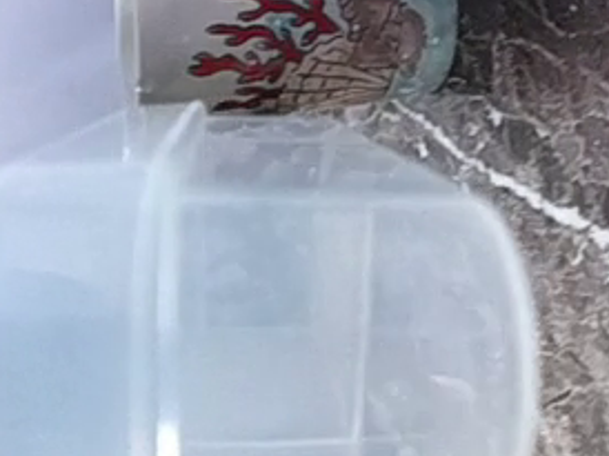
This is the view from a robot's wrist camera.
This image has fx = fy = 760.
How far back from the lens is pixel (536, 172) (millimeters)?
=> Around 277 millimeters.
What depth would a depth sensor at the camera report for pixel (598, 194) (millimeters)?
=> 243 millimeters.
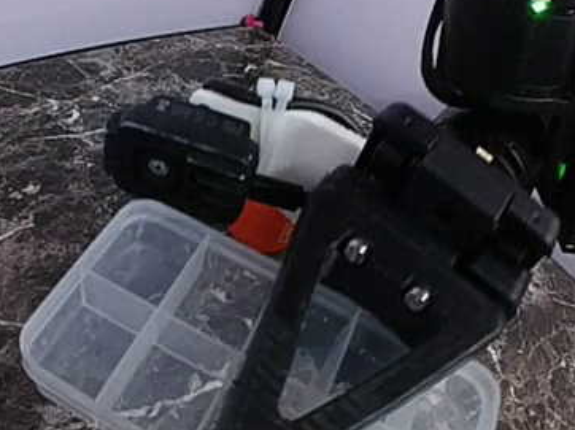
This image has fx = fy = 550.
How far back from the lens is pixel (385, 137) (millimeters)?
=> Around 156 millimeters.
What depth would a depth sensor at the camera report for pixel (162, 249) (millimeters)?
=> 160 millimeters.
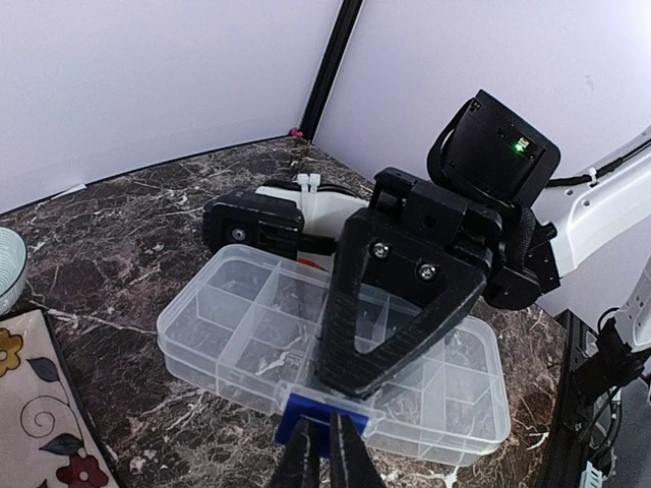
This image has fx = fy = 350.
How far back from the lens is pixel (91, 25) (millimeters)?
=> Around 321 millimeters.
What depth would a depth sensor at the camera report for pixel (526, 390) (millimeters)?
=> 395 millimeters.
